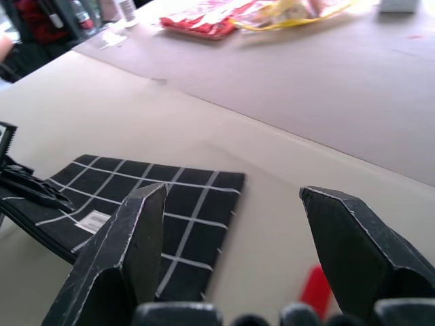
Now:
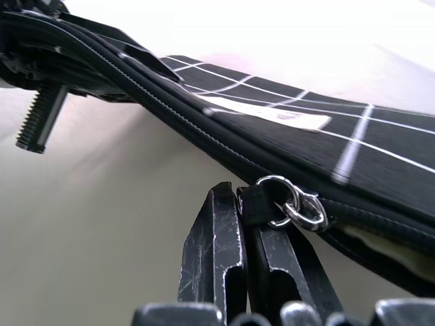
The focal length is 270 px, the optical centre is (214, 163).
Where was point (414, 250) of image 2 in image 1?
on the gripper
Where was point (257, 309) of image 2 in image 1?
on the gripper
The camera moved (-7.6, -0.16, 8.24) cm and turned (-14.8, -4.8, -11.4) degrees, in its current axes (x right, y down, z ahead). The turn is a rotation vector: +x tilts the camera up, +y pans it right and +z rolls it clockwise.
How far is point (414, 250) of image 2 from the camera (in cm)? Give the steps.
In image 1: it moves with the camera, so can't triangulate
Depth by eye ≈ 6.3 cm
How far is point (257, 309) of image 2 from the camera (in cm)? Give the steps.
In image 1: it moves with the camera, so can't triangulate
Depth by eye ≈ 6.5 cm
